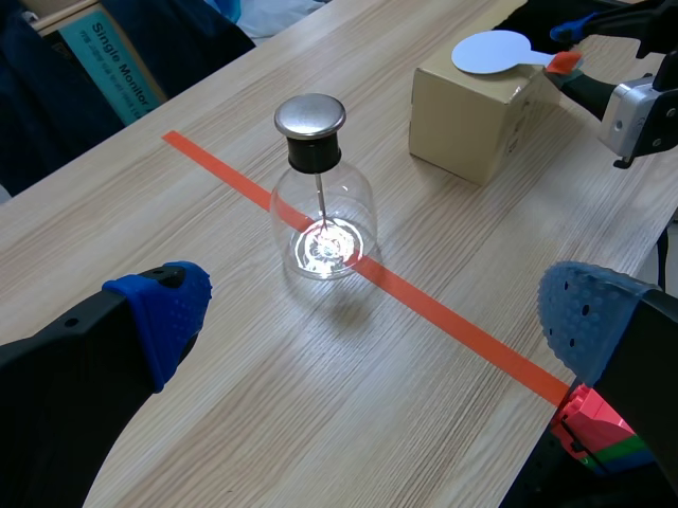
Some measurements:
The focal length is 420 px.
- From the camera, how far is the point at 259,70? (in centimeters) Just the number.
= 60.1
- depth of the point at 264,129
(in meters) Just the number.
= 0.523
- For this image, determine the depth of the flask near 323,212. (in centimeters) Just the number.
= 33.2
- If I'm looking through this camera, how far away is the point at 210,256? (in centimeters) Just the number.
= 41.7
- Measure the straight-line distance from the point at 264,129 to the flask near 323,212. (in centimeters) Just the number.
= 24.4
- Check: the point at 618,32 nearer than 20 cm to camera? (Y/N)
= N
